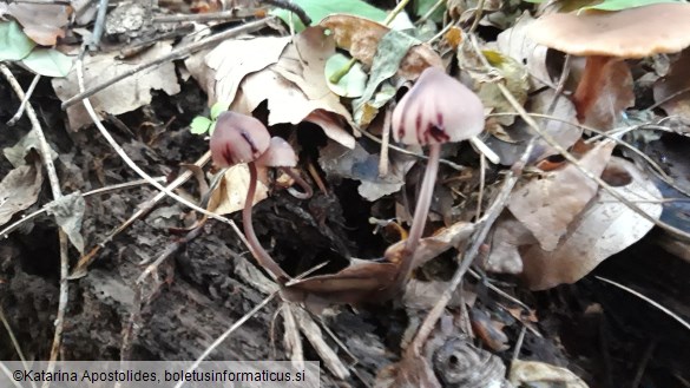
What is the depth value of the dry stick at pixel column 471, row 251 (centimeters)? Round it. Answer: 28
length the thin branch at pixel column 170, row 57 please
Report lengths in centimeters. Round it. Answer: 9
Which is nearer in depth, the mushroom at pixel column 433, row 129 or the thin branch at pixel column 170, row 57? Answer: mushroom
